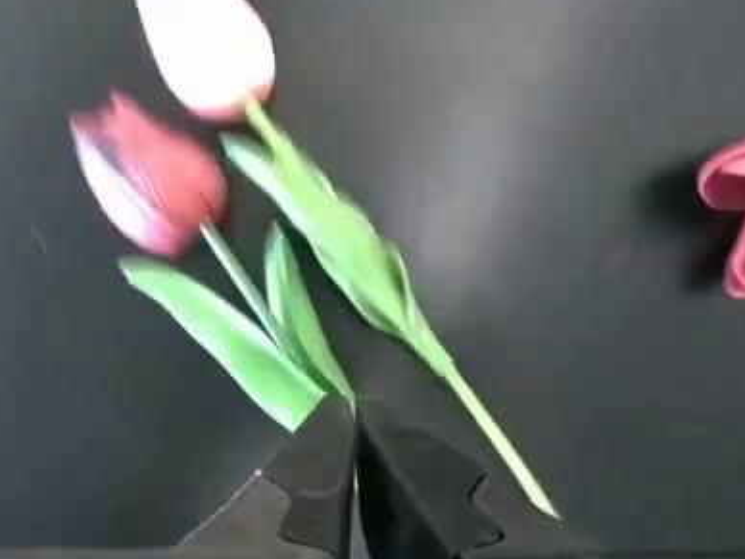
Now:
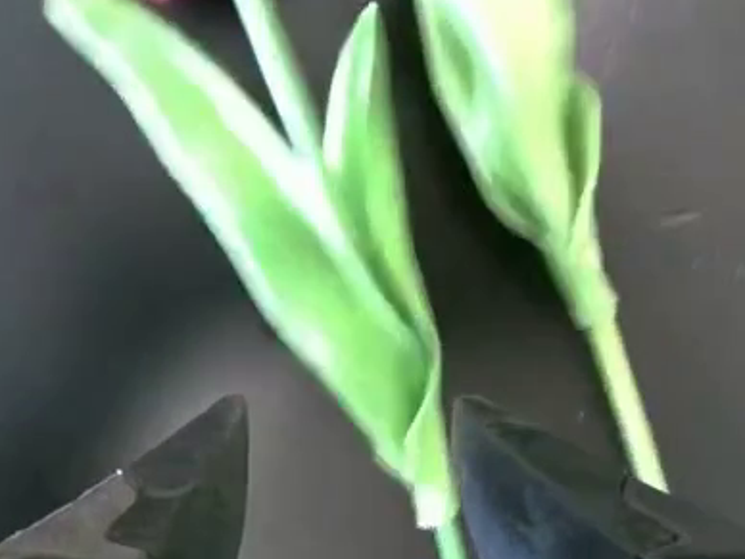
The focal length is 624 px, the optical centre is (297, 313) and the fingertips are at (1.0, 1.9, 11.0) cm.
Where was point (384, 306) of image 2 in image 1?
[318, 387]
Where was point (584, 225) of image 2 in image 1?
[414, 318]
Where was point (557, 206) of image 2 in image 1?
[395, 311]
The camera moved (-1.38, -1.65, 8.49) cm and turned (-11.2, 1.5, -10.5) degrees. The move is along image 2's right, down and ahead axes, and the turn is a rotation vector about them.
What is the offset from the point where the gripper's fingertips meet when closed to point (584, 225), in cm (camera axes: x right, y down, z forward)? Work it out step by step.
In image 1: (414, 318)
Lens distortion: small
Without the rotation = (414, 318) rotated by (11.2, -1.5, 10.5) degrees = (407, 216)
Shift in x = 407 - 584 = -177 px
Pixels from centre = 407 - 297 = 110 px
Depth = (focal length * move right - pixels from centre * move ahead) / shift = (624 * (-1.38) - 110 * 8.49) / (-177) = (-861.12 - 933.9) / (-177) = -1795.02 / (-177) = 10.1 cm
Right of the camera = (x - centre x) * depth / focal length = (584 - 297) * 10.1 / 624 = 4.6 cm
Down from the camera = (y - centre y) * depth / focal length = (225 - 313) * 10.1 / 624 = -1.4 cm
Offset = (right, down, depth) - fingertips = (4.6, -1.4, 10.1) - (1.0, 1.9, 11.0) = (3.6, -3.3, -0.9) cm
Between the fingers? no
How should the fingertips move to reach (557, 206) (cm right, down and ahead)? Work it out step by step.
In image 1: (395, 311)
Lens distortion: small
Without the rotation = (395, 311) rotated by (11.2, -1.5, 10.5) degrees = (390, 205)
Shift in x = 390 - 557 = -167 px
Pixels from centre = 390 - 297 = 93 px
Depth = (focal length * move right - pixels from centre * move ahead) / shift = (624 * (-1.38) - 93 * 8.49) / (-167) = (-861.12 - 789.57) / (-167) = -1650.69 / (-167) = 9.9 cm
Right of the camera = (x - centre x) * depth / focal length = (557 - 297) * 9.9 / 624 = 4.1 cm
Down from the camera = (y - centre y) * depth / focal length = (206 - 313) * 9.9 / 624 = -1.7 cm
Offset = (right, down, depth) - fingertips = (4.1, -1.7, 9.9) - (1.0, 1.9, 11.0) = (3.1, -3.6, -1.1) cm
Between the fingers? no
